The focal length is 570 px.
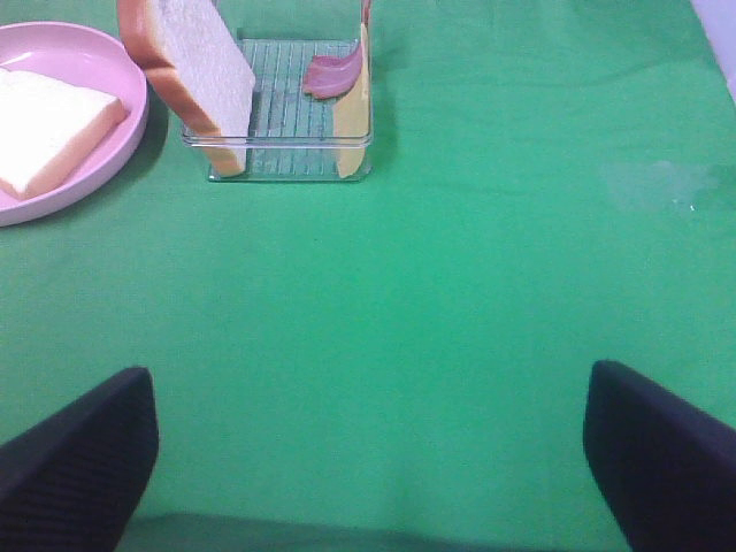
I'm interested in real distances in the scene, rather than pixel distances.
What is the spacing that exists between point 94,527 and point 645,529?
93 millimetres

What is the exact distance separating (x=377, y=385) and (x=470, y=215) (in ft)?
0.473

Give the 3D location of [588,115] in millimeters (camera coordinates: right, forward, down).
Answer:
(178, 470, -114)

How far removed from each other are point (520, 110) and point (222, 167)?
24.2 cm

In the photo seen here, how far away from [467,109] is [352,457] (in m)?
0.291

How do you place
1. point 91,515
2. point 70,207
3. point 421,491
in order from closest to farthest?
1. point 91,515
2. point 421,491
3. point 70,207

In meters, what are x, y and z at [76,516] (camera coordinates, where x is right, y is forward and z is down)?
(-0.046, 0.091, 0.041)

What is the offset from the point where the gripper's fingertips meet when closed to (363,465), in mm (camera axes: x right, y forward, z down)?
(-3, 195, 83)

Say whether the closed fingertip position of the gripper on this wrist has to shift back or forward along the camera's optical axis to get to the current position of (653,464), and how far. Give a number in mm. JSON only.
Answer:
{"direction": "back", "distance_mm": 25}

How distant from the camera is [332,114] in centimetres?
46.6

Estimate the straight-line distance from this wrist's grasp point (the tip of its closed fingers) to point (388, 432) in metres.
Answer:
0.217

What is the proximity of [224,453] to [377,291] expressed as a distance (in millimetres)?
133

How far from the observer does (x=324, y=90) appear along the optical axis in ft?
1.565

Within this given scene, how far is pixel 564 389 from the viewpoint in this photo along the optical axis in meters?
0.342

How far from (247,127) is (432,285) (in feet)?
0.628

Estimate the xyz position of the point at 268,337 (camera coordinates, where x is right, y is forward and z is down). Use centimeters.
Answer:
(-6.2, 35.5, 5.0)

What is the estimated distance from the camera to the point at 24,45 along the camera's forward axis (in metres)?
0.486

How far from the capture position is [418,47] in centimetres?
51.4

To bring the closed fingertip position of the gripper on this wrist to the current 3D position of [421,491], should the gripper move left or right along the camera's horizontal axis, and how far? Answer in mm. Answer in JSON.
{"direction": "right", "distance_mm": 28}

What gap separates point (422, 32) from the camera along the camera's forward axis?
1.724 feet

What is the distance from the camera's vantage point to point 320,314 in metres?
0.364

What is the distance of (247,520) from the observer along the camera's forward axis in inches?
11.82

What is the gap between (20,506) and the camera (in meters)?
0.077

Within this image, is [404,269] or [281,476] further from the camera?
[404,269]

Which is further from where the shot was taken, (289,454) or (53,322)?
(53,322)

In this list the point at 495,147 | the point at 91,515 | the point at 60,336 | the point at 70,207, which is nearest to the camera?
the point at 91,515

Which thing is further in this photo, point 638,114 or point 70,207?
point 638,114
